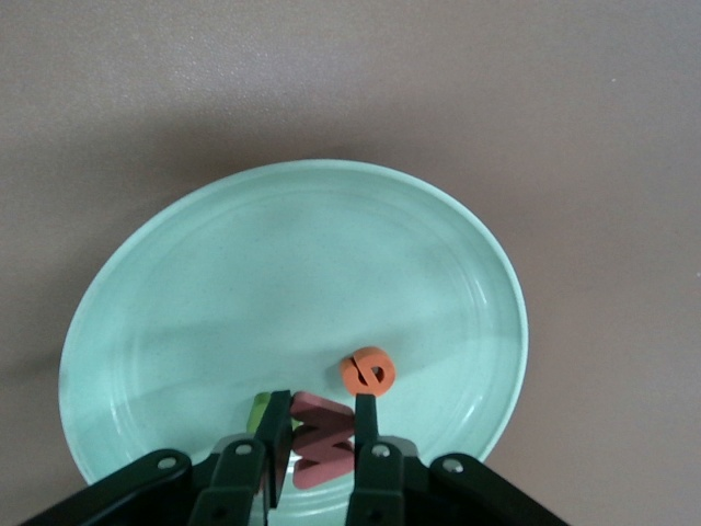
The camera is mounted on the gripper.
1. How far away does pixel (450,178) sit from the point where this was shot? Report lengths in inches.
7.6 inches
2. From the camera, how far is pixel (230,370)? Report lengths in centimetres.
19.4 centimetres
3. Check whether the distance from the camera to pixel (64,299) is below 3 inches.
no
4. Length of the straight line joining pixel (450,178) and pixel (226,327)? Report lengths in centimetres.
12.1 centimetres
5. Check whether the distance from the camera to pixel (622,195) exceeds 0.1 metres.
yes
